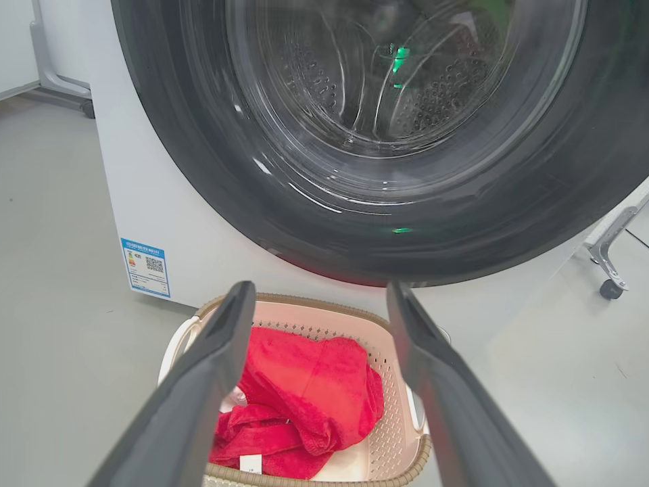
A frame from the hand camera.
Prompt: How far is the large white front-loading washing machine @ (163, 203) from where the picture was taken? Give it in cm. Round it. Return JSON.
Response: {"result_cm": 42}

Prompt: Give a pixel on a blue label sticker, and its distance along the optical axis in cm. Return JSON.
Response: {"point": [147, 268], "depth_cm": 50}

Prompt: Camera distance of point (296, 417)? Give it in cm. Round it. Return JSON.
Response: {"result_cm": 34}

